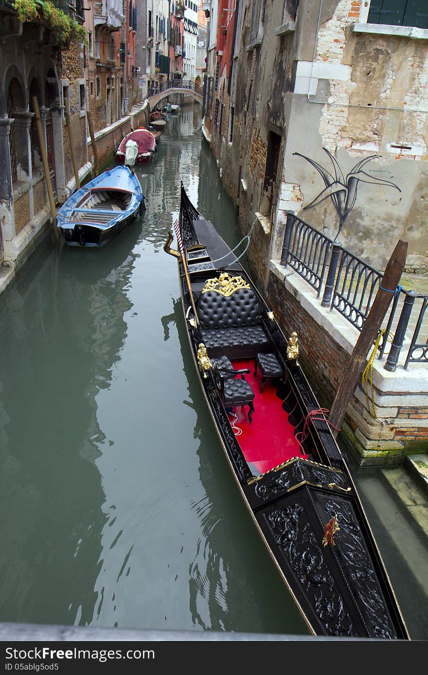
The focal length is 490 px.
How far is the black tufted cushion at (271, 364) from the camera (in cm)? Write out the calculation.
Endpoints: (256, 366), (281, 366)
Physical size ≈ 21.9 cm
Apparent size = 281 − 256 = 25 px
Distance = focal length × physical size / apparent size = 490 × 21.9 / 25 = 429.2 cm
